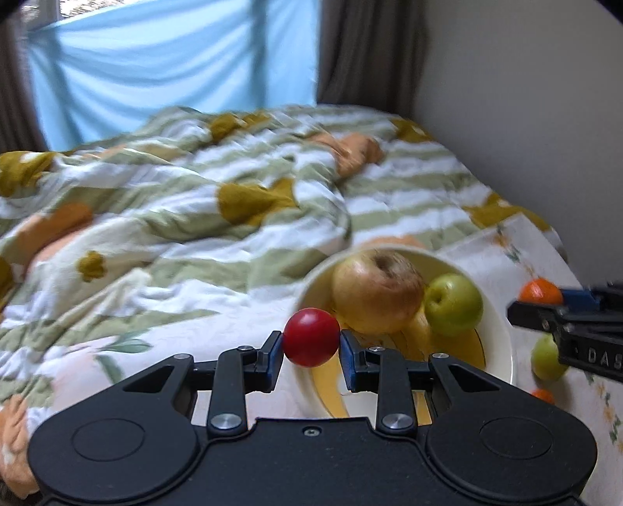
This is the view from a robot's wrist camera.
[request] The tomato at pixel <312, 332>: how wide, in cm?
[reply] Somewhere near 2.7 centimeters.
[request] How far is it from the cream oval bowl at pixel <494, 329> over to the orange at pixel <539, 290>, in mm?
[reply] Roughly 85 millimeters in a straight line.
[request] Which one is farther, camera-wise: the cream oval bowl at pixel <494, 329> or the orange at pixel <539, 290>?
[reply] It would be the cream oval bowl.
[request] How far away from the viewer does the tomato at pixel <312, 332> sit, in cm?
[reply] Approximately 13.0 centimeters.
